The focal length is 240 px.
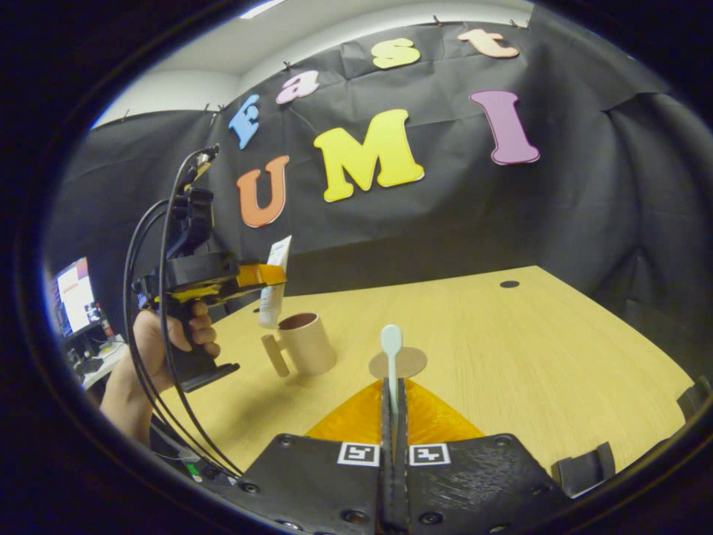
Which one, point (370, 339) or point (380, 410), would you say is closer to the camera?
point (380, 410)

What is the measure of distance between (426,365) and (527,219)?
54.8cm

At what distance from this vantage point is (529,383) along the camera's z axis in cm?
18.8

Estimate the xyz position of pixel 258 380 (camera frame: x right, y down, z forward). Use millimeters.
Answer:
(-179, 216, 345)

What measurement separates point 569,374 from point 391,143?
809 millimetres

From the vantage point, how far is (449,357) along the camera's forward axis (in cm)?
30.2

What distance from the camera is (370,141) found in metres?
0.711

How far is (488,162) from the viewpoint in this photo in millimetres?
535

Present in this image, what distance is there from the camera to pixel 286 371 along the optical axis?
32.0 cm

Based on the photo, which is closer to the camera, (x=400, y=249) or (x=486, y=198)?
(x=486, y=198)

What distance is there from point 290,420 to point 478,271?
25.51 inches

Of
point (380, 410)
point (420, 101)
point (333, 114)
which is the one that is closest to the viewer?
point (380, 410)

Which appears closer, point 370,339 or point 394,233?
point 370,339

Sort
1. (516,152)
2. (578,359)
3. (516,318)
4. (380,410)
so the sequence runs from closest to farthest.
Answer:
(380,410) < (578,359) < (516,318) < (516,152)

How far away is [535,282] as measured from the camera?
46.5 centimetres

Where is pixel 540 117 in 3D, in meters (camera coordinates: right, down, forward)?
(0.507, -0.527, 0.399)

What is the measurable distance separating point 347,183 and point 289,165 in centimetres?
31.8

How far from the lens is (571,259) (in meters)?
0.477

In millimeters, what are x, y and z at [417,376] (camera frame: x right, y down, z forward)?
(76, 165, 280)

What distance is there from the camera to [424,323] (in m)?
0.434

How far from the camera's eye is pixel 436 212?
2.139ft

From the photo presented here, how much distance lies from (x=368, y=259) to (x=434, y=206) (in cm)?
28.8

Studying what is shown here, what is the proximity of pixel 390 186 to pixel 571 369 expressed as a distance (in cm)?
70.4
